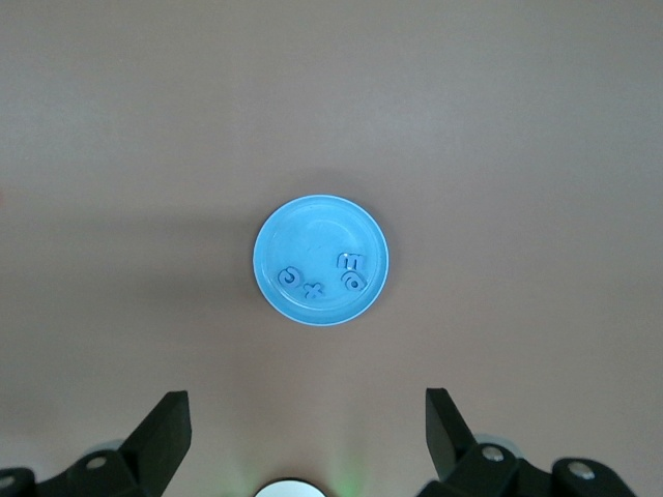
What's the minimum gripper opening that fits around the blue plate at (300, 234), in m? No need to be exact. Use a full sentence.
The physical width of the blue plate at (300, 234) comes out to 0.20 meters.
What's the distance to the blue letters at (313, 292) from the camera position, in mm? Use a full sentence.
The distance between the lens and the blue letters at (313, 292) is 615 millimeters.
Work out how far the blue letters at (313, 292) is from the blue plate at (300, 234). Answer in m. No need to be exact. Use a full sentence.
In the real scene, the blue letters at (313, 292) and the blue plate at (300, 234) are separated by 0.09 meters, point to point.
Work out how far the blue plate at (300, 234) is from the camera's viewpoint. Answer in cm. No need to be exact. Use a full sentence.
Looking through the camera, the blue plate at (300, 234) is about 60 centimeters away.
